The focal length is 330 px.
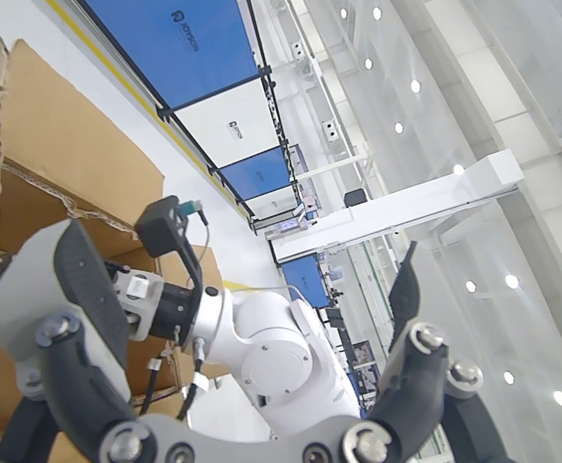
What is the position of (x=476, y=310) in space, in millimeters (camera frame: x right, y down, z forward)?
(3658, 1499, 6414)

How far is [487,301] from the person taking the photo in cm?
621.3

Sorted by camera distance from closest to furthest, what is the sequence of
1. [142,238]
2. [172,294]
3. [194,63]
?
[142,238] < [172,294] < [194,63]

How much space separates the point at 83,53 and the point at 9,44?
726 mm

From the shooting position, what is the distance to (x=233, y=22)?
7.936ft

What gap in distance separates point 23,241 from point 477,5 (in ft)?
22.499

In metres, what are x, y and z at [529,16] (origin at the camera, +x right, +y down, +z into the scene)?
(3.421, -2.966, 4.493)

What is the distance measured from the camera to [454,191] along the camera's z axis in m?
5.561

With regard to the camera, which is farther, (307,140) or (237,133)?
(307,140)

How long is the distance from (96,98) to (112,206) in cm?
198.6

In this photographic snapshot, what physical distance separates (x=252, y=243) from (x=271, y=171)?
1.396m

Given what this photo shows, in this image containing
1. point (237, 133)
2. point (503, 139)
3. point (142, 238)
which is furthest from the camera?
point (503, 139)

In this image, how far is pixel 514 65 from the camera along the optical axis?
5.039 meters

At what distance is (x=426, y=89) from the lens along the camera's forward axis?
20.014 feet

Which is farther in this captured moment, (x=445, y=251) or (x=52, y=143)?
(x=445, y=251)

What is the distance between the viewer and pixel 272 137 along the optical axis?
394.7 cm

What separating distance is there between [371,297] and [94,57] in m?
6.823

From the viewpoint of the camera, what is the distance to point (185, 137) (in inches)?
139.64

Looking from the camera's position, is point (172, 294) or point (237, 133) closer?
point (172, 294)

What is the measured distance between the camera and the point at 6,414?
334mm

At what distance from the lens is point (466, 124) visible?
5.667 metres

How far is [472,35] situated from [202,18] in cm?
490.6

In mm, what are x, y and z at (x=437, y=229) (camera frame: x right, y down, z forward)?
(3222, -41, 7071)
